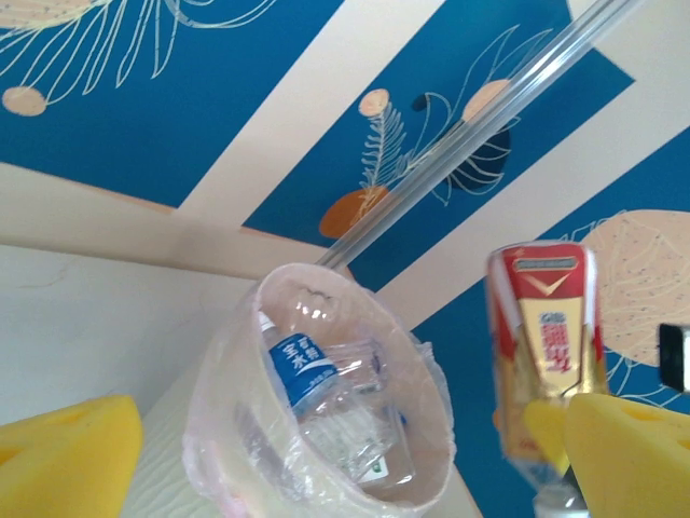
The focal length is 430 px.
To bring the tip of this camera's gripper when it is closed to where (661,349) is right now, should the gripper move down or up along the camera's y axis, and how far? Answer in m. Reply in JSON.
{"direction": "down", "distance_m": 0.025}

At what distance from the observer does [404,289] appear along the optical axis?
0.865m

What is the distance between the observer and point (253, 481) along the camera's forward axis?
308mm

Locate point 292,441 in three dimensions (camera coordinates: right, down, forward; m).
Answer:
(-0.036, 0.125, 0.287)

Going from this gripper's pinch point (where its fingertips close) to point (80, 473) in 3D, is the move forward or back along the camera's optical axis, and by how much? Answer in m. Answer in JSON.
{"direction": "back", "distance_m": 0.019}

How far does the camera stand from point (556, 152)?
72.8 cm

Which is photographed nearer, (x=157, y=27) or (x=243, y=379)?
(x=243, y=379)

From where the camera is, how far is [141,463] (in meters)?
0.411

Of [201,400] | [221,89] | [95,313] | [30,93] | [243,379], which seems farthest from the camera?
[95,313]

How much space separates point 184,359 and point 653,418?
2.140 ft

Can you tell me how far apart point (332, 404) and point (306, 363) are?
0.041 meters

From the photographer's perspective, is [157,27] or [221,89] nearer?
[157,27]

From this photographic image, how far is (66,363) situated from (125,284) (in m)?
0.164

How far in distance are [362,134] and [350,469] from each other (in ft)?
1.701

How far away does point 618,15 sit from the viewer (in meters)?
0.682

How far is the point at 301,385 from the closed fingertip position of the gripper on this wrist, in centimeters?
24.6

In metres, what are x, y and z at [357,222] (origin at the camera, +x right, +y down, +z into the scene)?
(0.025, -0.076, 0.916)

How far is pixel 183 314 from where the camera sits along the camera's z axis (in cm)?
69.6

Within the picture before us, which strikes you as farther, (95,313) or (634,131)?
(634,131)

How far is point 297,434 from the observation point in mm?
288

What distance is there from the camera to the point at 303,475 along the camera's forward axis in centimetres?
28.4

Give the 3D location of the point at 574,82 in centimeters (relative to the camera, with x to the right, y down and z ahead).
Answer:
(39.4, -30.3, 72.4)

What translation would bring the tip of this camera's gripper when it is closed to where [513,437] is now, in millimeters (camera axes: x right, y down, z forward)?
(104, 78, 171)

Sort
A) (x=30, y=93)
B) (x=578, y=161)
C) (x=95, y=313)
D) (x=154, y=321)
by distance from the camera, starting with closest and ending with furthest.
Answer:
(x=30, y=93)
(x=95, y=313)
(x=154, y=321)
(x=578, y=161)

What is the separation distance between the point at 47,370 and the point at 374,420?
0.392 m

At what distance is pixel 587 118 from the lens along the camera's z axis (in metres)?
0.706

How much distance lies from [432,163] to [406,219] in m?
0.125
